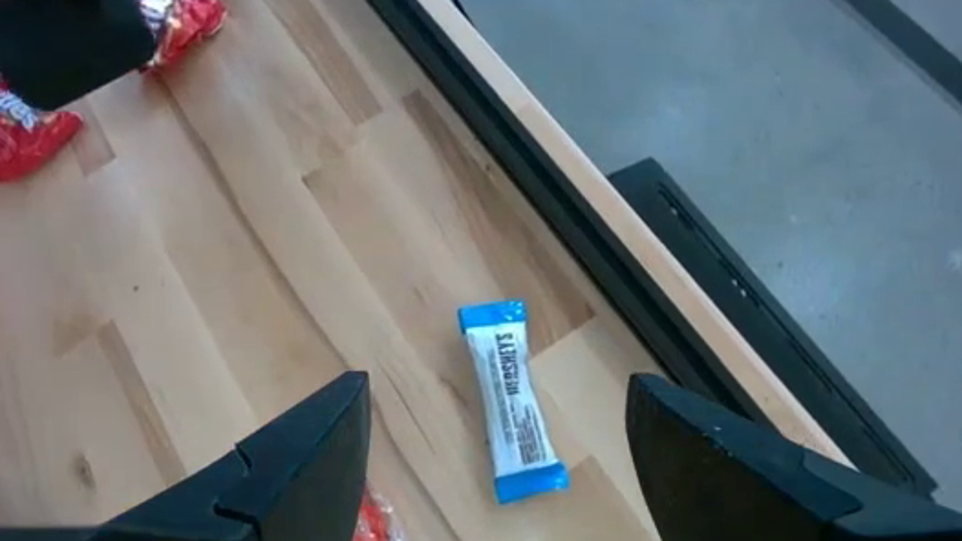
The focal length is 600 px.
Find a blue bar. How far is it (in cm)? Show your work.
Pixel: (511, 401)
Endpoints: (493, 301), (533, 496)
Size in the image = sqrt((533 - 493)**2 + (496 - 301)**2) = 199 px
True size ~ 9.5 cm
Depth = focal length * true size / size in the image = 600 * 9.5 / 199 = 28.6 cm
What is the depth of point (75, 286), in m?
0.341
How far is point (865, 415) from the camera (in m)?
0.587
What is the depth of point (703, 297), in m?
0.301
